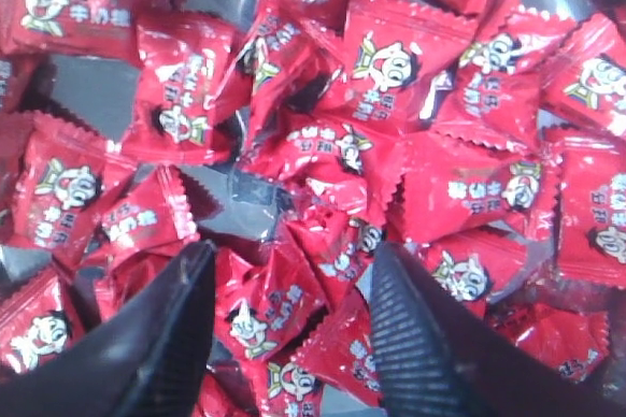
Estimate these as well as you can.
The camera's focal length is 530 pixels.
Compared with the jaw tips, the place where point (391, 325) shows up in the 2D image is lower.
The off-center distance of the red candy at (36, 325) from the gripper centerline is 76 mm left.
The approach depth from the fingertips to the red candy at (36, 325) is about 28 mm.
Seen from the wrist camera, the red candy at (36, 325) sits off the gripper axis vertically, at 35 mm down.
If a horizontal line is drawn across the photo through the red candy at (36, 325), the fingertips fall above it.
